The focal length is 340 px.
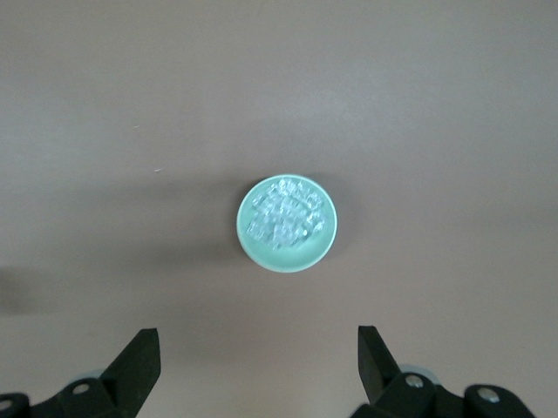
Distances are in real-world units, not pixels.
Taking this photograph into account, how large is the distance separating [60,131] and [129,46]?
6.25 inches

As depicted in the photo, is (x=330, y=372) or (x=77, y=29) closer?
(x=77, y=29)

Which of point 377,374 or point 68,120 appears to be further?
point 68,120

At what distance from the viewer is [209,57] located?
0.46 m

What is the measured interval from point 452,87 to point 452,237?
0.22 meters

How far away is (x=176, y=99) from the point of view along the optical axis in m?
0.47

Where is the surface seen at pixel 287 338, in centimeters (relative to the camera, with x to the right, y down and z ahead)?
(1.0, 20.8, 54.6)

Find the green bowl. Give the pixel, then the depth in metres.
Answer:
(324,247), 0.464 metres

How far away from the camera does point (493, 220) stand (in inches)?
19.88

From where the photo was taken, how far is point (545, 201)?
1.636 feet

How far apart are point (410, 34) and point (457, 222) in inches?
10.94

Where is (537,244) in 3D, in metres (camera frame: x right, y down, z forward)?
(0.393, 0.052, 0.512)

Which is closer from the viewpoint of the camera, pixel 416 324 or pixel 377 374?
pixel 377 374

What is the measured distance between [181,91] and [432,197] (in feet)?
1.29

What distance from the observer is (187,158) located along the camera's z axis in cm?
48.9

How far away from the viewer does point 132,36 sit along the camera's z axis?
17.97 inches

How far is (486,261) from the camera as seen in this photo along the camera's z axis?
1.699 ft

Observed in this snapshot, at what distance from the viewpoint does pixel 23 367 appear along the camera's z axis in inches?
22.02
